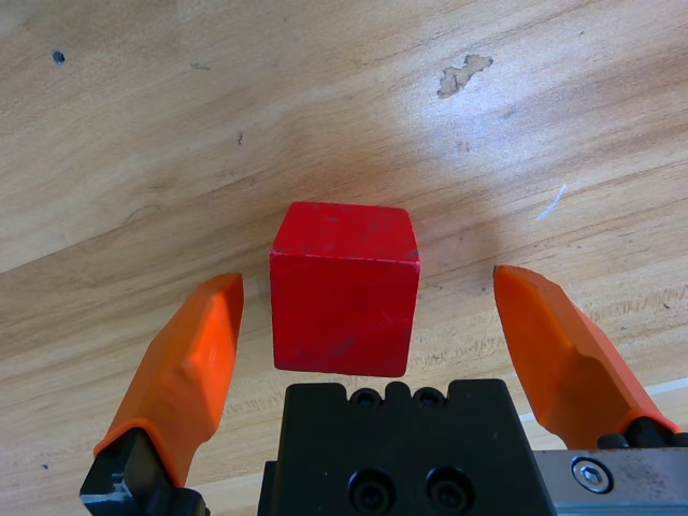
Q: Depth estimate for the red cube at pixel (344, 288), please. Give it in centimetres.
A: 10.9 cm.
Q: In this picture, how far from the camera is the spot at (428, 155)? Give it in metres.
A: Looks like 0.136 m.
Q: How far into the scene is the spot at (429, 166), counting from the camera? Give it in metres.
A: Its depth is about 0.138 m.
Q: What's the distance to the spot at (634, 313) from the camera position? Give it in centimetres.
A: 16.0 cm from the camera.
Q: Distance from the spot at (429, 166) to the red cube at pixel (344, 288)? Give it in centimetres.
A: Around 5.5 cm.
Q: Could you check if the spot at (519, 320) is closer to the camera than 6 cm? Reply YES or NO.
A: NO
